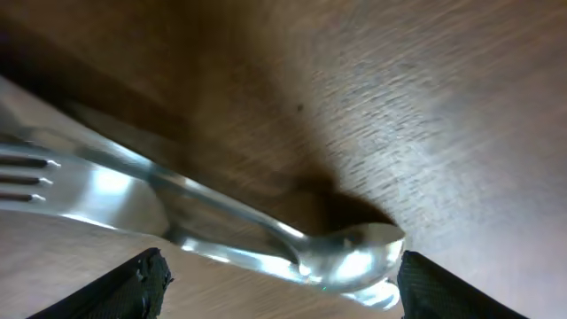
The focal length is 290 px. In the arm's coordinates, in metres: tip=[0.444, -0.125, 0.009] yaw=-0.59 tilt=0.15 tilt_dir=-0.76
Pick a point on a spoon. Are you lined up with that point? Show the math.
Spoon: pixel (354, 252)
Spot straight below the gripper: (274, 233)
Error right in the image ≈ 0.032 m
Error up in the image ≈ -0.011 m
Image right, in the arm's axes = (cos(yaw), sin(yaw)) = (cos(-0.59), sin(-0.59)) = (0.831, -0.556)
Image up, in the arm's axes = (-sin(yaw), cos(yaw)) = (0.556, 0.831)
Move = error right × image right + error up × image up = 0.032 × (0.831, -0.556) + (-0.011) × (0.556, 0.831) = (0.020, -0.027) m
Goal = tip + move = (0.444, -0.125) + (0.020, -0.027) = (0.464, -0.152) m
Distance to move = √(0.020² + (-0.027)²) = 0.034 m
Lined up (within 0.02 m)? 0.034 ≥ 0.02, so no
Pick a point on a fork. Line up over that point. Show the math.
Fork: pixel (81, 181)
Spot straight below the gripper: (274, 233)
Error right in the image ≈ -0.057 m
Error up in the image ≈ 0.030 m
Image right, in the arm's axes = (cos(yaw), sin(yaw)) = (cos(-0.59), sin(-0.59)) = (0.831, -0.556)
Image up, in the arm's axes = (-sin(yaw), cos(yaw)) = (0.556, 0.831)
Move = error right × image right + error up × image up = -0.057 × (0.831, -0.556) + 0.030 × (0.556, 0.831) = (-0.031, 0.057) m
Goal = tip + move = (0.444, -0.125) + (-0.031, 0.057) = (0.413, -0.068) m
Distance to move = √((-0.031)² + 0.057²) = 0.065 m
Lined up already (within 0.02 m)? 0.065 ≥ 0.02, so no
